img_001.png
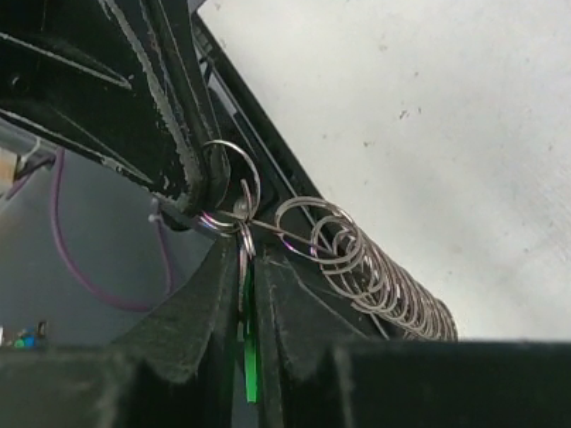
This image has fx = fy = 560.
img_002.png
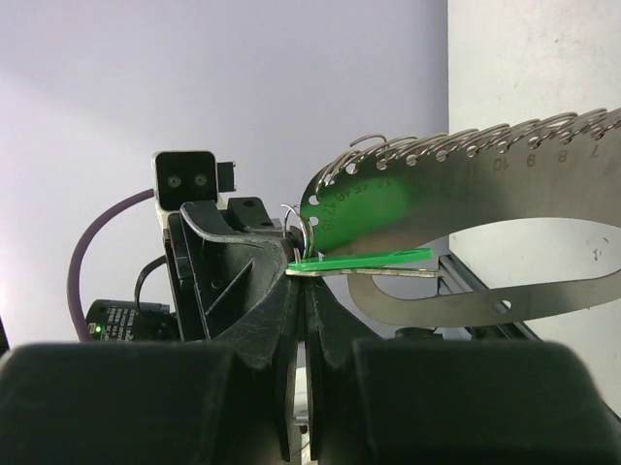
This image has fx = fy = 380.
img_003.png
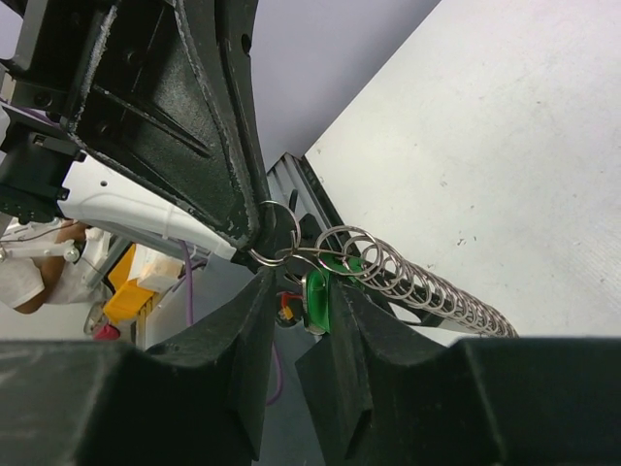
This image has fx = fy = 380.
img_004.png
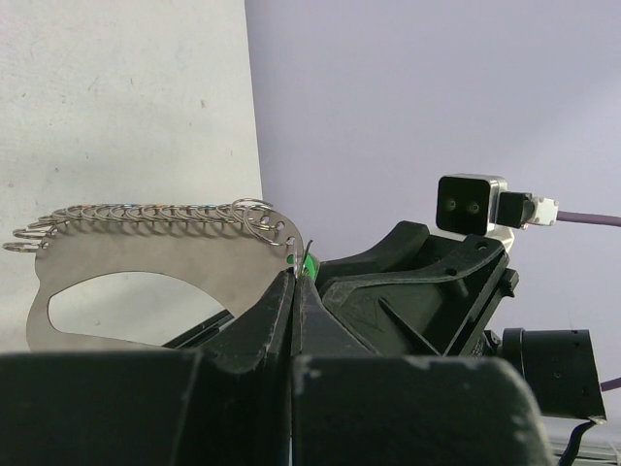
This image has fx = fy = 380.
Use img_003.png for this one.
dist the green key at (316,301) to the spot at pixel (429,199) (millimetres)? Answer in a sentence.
The actual distance between the green key at (316,301) and the spot at pixel (429,199) is close to 360 millimeters.
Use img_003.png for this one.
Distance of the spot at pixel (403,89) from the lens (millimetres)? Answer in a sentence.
The spot at pixel (403,89) appears at a camera distance of 587 millimeters.
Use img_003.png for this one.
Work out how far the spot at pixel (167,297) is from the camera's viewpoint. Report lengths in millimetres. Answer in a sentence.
The spot at pixel (167,297) is at a depth of 899 millimeters.
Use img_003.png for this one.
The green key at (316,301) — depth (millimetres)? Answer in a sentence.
Along the camera's viewing axis, the green key at (316,301) is 147 millimeters out.
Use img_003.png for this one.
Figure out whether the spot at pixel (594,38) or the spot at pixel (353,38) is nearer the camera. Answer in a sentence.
Between the spot at pixel (353,38) and the spot at pixel (594,38), the one that comes first in depth is the spot at pixel (594,38).
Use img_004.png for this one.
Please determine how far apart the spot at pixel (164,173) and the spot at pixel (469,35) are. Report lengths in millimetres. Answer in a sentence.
The spot at pixel (469,35) lies at a distance from the spot at pixel (164,173) of about 562 millimeters.
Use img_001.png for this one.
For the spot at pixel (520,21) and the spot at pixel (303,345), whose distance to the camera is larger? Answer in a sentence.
Of the spot at pixel (520,21) and the spot at pixel (303,345), the camera is farther from the spot at pixel (520,21).
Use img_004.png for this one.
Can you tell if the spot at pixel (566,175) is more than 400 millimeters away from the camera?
yes
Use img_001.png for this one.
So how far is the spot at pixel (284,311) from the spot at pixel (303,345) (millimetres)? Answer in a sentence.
The spot at pixel (284,311) and the spot at pixel (303,345) are 15 millimeters apart.
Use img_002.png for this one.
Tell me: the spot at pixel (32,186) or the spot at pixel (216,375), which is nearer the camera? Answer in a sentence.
Checking the spot at pixel (32,186) against the spot at pixel (216,375), the one with less depth is the spot at pixel (216,375).
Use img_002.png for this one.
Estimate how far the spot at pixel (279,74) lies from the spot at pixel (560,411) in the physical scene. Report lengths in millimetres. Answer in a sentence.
Measured point to point, the spot at pixel (560,411) and the spot at pixel (279,74) are 678 millimeters apart.
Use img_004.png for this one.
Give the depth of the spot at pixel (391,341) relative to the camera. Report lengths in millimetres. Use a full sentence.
The distance between the camera and the spot at pixel (391,341) comes out to 184 millimeters.
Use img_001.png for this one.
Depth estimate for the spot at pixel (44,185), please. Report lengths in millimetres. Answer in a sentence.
The photo places the spot at pixel (44,185) at a depth of 833 millimeters.
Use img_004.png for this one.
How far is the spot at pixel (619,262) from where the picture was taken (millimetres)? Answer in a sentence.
The spot at pixel (619,262) lies at roughly 639 millimeters from the camera.
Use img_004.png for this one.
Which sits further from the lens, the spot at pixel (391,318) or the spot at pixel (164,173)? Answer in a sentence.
Depth comparison of the spot at pixel (164,173) and the spot at pixel (391,318): the farther is the spot at pixel (164,173).
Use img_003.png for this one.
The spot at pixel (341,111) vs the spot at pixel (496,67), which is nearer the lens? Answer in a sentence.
Comparing the spot at pixel (341,111) with the spot at pixel (496,67), the nearer to the camera is the spot at pixel (496,67).
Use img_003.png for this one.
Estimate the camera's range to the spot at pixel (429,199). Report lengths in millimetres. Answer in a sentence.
The distance from the camera to the spot at pixel (429,199) is 470 millimeters.
